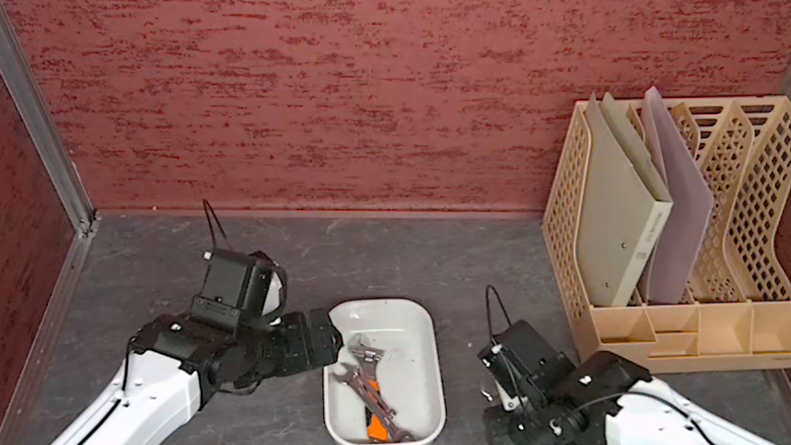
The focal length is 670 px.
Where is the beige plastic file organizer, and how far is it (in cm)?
(740, 306), 100.8 cm
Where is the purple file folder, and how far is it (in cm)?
(672, 267), 100.8 cm
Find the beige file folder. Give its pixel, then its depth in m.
(625, 217), 0.865 m
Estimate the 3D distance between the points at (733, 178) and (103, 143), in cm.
102.9
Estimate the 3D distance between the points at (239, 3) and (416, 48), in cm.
26.4
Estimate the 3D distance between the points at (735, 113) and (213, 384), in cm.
87.5
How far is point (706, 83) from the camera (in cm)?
105.4
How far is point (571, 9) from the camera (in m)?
0.953
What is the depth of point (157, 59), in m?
1.022
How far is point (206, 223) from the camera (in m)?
1.205
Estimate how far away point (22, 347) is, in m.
1.087
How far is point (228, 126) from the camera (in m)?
1.113
